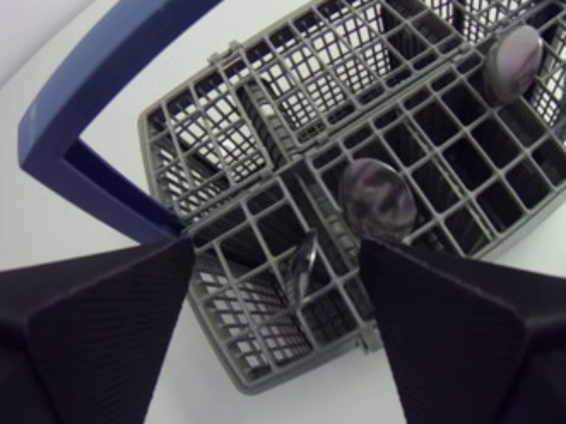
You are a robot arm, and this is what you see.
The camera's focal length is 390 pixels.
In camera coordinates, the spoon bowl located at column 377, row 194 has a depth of 12.3 cm.
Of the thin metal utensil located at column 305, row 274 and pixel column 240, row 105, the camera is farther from pixel column 240, row 105.
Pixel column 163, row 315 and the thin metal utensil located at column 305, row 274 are 6.1 cm apart.
